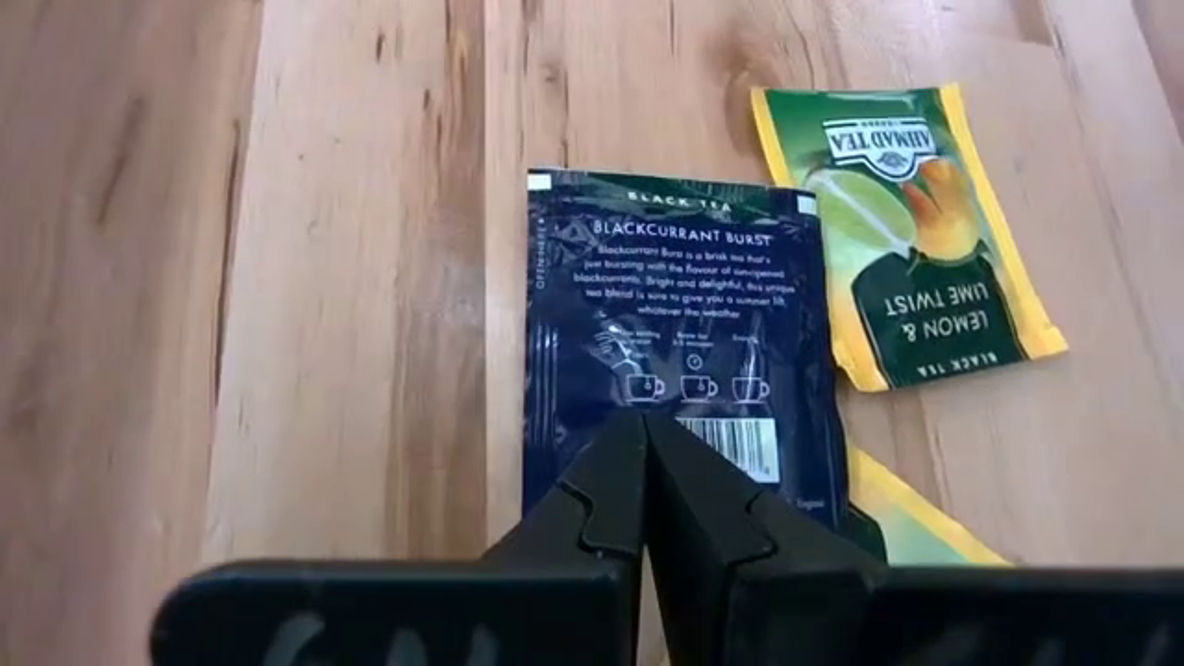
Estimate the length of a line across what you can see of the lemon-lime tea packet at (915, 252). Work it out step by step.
True size ≈ 6.9 cm
Opposite edges: (860, 94), (958, 373)
Size in the image = sqrt((958 - 860)^2 + (373 - 94)^2) = 296 px
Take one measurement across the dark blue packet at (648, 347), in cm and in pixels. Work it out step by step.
True size ≈ 5.9 cm
Opposite edges: (528, 345), (829, 351)
Size in the image = sqrt((829 - 528)^2 + (351 - 345)^2) = 301 px
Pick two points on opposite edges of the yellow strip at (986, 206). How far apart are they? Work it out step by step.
True size ≈ 7.0 cm
Opposite edges: (939, 93), (1049, 354)
Size in the image = sqrt((1049 - 939)^2 + (354 - 93)^2) = 283 px
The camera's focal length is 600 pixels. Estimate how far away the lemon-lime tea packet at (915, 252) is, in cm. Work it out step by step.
Depth = focal length * true size / size in the image = 600 * 6.9 / 296 = 14.0 cm
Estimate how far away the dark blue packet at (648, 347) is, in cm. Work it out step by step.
Depth = focal length * true size / size in the image = 600 * 5.9 / 301 = 11.8 cm
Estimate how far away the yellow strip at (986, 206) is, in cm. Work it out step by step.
Depth = focal length * true size / size in the image = 600 * 7.0 / 283 = 14.8 cm
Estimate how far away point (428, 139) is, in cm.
11.5
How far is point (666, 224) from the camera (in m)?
0.117
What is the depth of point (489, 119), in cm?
11.9
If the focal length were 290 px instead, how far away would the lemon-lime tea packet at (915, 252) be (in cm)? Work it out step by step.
Depth = focal length * true size / size in the image = 290 * 6.9 / 296 = 6.8 cm
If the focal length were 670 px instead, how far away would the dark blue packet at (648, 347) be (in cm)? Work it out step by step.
Depth = focal length * true size / size in the image = 670 * 5.9 / 301 = 13.1 cm
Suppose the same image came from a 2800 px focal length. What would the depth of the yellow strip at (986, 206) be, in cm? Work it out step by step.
Depth = focal length * true size / size in the image = 2800 * 7.0 / 283 = 69.3 cm
